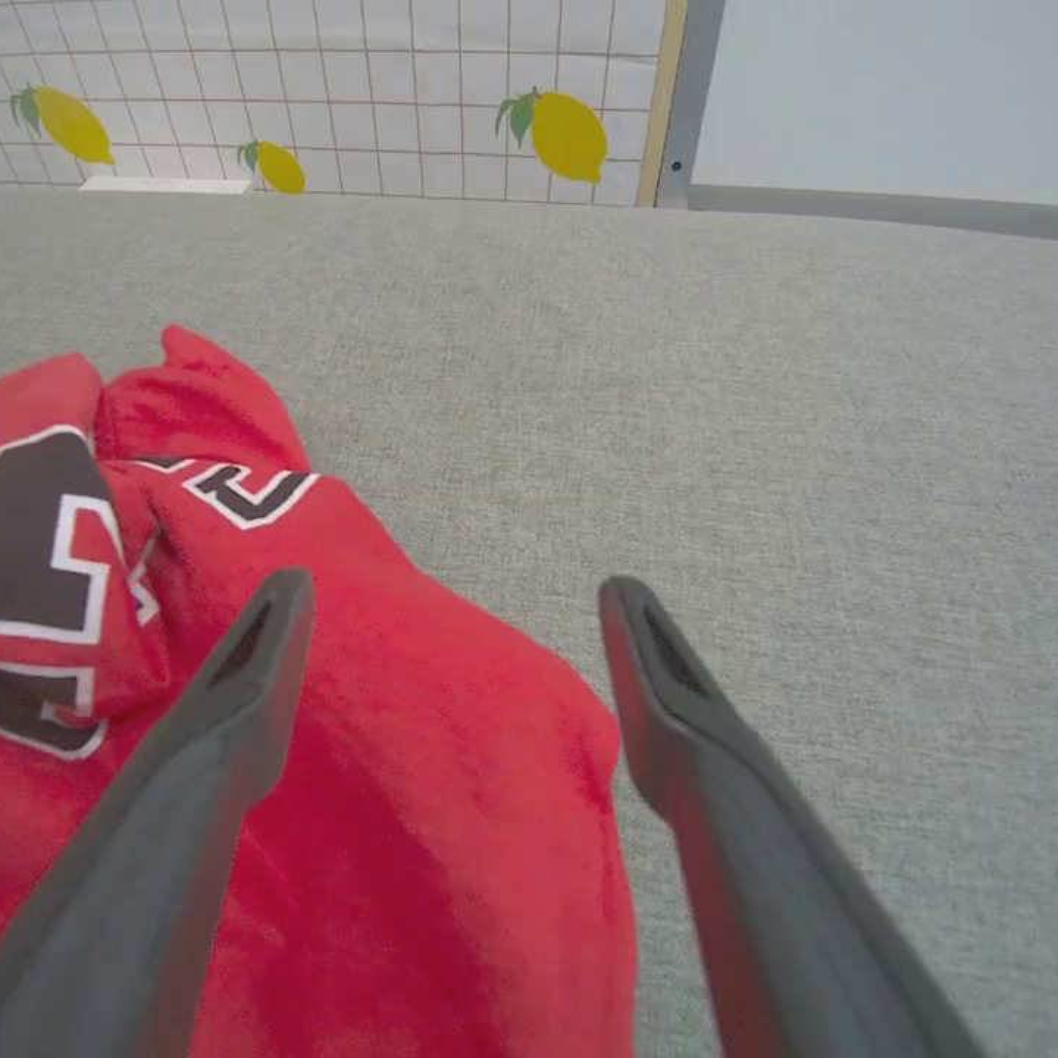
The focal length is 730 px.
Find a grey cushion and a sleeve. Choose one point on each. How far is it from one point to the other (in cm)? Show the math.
Grey cushion: at (967, 460), depth ≈ 22.3 cm
Sleeve: at (190, 409), depth ≈ 20.6 cm
Gap across the image ≈ 23.6 cm
Depth gap = 22.3 - 20.6 = 1.7 cm
Total distance = √(gap across the image² + depth gap²) = √(23.6² + 1.7²) = 23.7 cm
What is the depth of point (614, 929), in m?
0.132
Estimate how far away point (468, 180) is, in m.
0.820
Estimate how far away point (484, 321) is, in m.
0.276
